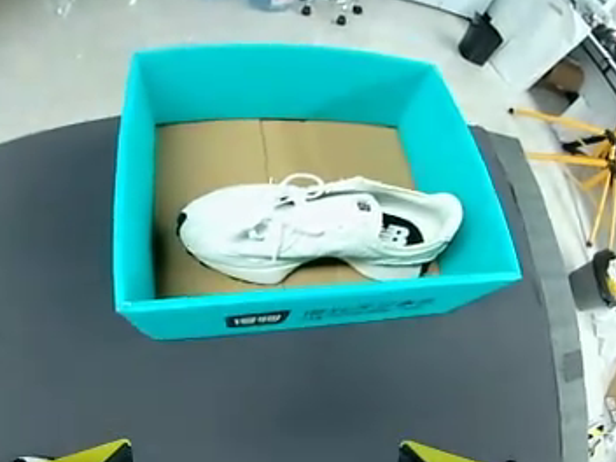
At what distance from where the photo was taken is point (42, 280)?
354mm

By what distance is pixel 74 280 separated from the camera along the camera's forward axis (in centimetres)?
36.3

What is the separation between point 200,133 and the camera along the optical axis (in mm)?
474

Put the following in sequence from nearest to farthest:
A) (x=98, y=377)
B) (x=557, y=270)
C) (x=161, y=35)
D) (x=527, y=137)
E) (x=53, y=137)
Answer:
1. (x=98, y=377)
2. (x=53, y=137)
3. (x=557, y=270)
4. (x=161, y=35)
5. (x=527, y=137)

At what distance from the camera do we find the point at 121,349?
1.131 ft

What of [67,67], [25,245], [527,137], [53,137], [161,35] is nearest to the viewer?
[25,245]

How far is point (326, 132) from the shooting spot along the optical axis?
516 millimetres

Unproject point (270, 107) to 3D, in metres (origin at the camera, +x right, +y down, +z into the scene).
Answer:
(-0.047, -0.170, 0.482)

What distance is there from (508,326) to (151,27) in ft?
6.976

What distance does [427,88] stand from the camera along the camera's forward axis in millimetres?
460

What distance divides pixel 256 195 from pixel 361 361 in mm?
217

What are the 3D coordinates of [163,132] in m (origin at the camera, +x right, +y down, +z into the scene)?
(-0.189, -0.142, 0.464)

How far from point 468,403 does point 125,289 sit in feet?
1.371

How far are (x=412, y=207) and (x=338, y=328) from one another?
0.531ft

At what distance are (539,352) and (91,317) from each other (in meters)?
0.618

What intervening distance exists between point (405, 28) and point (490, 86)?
2.155 feet

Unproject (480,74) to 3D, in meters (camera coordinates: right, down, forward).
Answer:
(1.154, -1.104, 2.133)

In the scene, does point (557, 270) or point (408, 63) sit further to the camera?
point (557, 270)

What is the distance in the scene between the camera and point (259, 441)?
0.336 metres

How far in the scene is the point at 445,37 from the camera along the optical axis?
2.244 metres

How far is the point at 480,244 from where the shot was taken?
387 millimetres

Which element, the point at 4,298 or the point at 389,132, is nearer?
the point at 4,298
